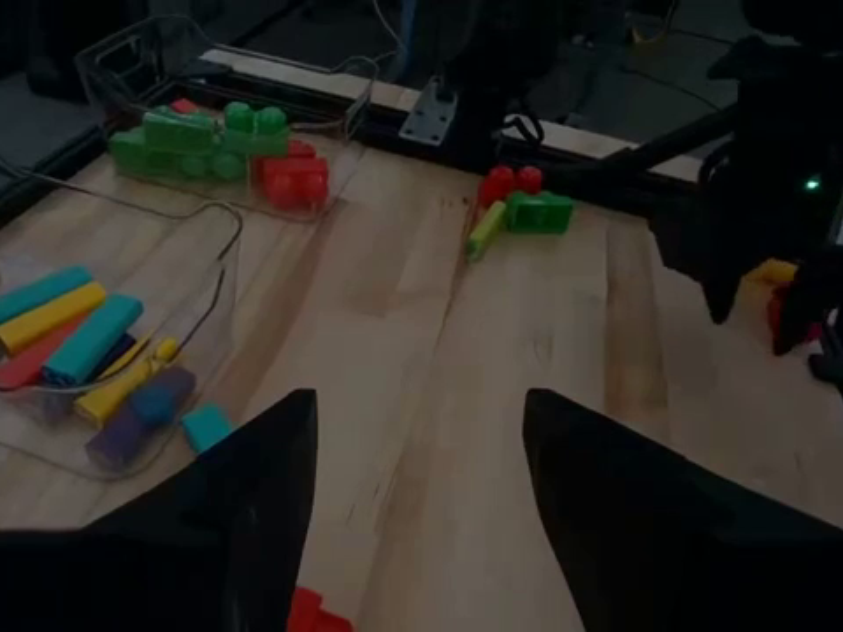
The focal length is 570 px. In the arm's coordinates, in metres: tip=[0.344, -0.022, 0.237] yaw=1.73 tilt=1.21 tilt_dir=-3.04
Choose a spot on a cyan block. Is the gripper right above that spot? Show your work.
Cyan block: pixel (7, 306)
Spot straight below the gripper: below the picture
Error right in the picture ≈ -0.245 m
Error up in the picture ≈ 0.242 m
Picture right, in the arm's axes = (cos(yaw), sin(yaw)) = (cos(1.73), sin(1.73)) = (-0.159, 0.987)
Picture up, in the arm's axes = (-sin(yaw), cos(yaw)) = (-0.987, -0.159)
Move = error right × picture right + error up × picture up = -0.245 × (-0.159, 0.987) + 0.242 × (-0.987, -0.159) = (-0.200, -0.280) m
Goal = tip + move = (0.344, -0.022) + (-0.200, -0.280) = (0.144, -0.302) m
Distance to move = √((-0.200)² + (-0.280)²) = 0.344 m
Lined up (within 0.02 m)? 0.344 ≥ 0.02, so no
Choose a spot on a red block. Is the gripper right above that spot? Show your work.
Red block: pixel (11, 367)
Spot straight below the gripper: below the picture
Error right in the picture ≈ -0.217 m
Error up in the picture ≈ 0.186 m
Picture right, in the arm's axes = (cos(yaw), sin(yaw)) = (cos(1.73), sin(1.73)) = (-0.159, 0.987)
Picture up, in the arm's axes = (-sin(yaw), cos(yaw)) = (-0.987, -0.159)
Move = error right × picture right + error up × picture up = -0.217 × (-0.159, 0.987) + 0.186 × (-0.987, -0.159) = (-0.149, -0.244) m
Goal = tip + move = (0.344, -0.022) + (-0.149, -0.244) = (0.195, -0.266) m
Distance to move = √((-0.149)² + (-0.244)²) = 0.286 m
Lined up (within 0.02 m)? 0.286 ≥ 0.02, so no
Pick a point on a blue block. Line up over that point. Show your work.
Blue block: pixel (74, 360)
Spot straight below the gripper: below the picture
Error right in the picture ≈ -0.174 m
Error up in the picture ≈ 0.184 m
Picture right, in the arm's axes = (cos(yaw), sin(yaw)) = (cos(1.73), sin(1.73)) = (-0.159, 0.987)
Picture up, in the arm's axes = (-sin(yaw), cos(yaw)) = (-0.987, -0.159)
Move = error right × picture right + error up × picture up = -0.174 × (-0.159, 0.987) + 0.184 × (-0.987, -0.159) = (-0.154, -0.201) m
Goal = tip + move = (0.344, -0.022) + (-0.154, -0.201) = (0.190, -0.223) m
Distance to move = √((-0.154)² + (-0.201)²) = 0.253 m
Lined up before moving (within 0.02 m)? 0.253 ≥ 0.02, so no
